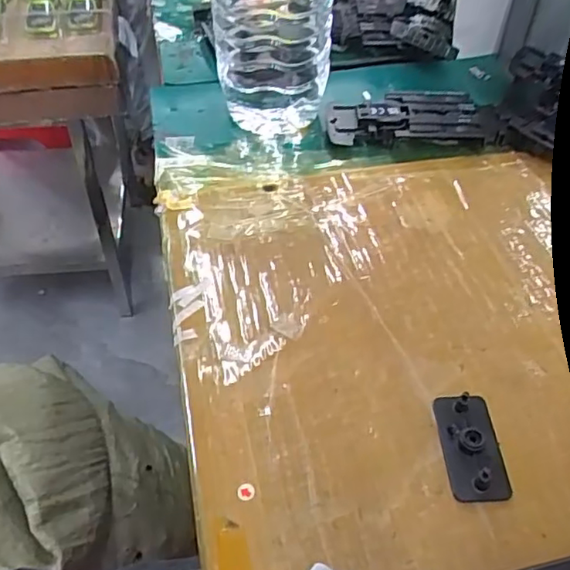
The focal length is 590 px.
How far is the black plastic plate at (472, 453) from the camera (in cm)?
21.4
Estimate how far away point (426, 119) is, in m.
0.349
